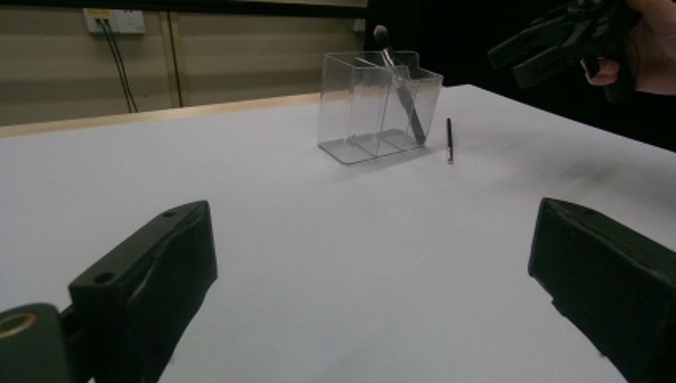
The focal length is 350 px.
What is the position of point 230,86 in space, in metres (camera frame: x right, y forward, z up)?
(-0.484, 1.544, 0.469)

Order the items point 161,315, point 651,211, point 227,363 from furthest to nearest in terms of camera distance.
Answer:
1. point 651,211
2. point 227,363
3. point 161,315

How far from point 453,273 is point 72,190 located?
30.5 cm

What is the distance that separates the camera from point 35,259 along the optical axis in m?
0.21

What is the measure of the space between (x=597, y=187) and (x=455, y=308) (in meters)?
0.28

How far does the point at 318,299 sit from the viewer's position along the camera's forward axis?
21.3cm

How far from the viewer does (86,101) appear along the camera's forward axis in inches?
48.46

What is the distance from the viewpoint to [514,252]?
0.887ft

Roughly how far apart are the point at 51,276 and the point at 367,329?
19.1 cm

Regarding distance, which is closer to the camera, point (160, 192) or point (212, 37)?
point (160, 192)

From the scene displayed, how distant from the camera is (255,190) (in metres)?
0.31

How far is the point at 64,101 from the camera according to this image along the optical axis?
1.19 metres

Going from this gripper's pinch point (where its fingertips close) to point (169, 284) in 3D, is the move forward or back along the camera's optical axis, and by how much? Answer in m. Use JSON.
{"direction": "back", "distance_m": 0.043}

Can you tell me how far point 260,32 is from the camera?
4.937ft

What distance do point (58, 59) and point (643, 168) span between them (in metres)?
1.54

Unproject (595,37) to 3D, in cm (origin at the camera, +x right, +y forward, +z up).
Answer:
(22.7, 30.3, 13.6)

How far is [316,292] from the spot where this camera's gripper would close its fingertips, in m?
0.12

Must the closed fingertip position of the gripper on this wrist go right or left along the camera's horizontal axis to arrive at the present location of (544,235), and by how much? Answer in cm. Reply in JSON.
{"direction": "right", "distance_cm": 4.3}

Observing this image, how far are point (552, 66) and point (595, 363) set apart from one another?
253mm

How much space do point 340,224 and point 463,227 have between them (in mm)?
105

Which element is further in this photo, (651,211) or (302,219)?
(651,211)

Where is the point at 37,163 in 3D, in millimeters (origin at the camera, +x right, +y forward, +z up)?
(-269, 306, 25)

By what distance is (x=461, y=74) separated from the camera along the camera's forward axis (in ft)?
3.86

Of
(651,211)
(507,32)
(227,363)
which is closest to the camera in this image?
(227,363)

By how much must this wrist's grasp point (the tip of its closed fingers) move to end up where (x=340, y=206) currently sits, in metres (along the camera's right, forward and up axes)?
(-0.008, 0.185, -0.005)

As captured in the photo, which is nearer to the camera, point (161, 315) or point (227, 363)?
point (161, 315)

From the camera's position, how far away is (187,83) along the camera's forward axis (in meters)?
1.43
